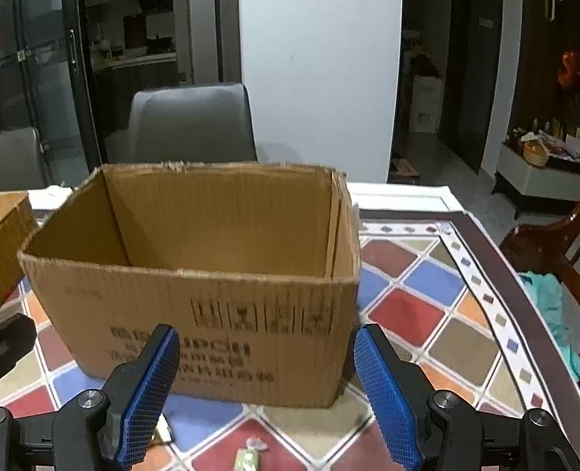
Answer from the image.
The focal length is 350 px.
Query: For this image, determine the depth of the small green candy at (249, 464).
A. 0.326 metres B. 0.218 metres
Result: B. 0.218 metres
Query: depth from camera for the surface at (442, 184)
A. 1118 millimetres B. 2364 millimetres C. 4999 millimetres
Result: B. 2364 millimetres
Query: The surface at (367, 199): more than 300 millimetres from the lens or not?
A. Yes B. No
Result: A. Yes
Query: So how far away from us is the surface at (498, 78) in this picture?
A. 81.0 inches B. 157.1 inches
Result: A. 81.0 inches
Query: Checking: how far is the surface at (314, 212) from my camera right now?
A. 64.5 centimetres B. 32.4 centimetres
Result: B. 32.4 centimetres
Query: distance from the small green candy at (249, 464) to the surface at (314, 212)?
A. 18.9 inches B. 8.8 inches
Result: B. 8.8 inches
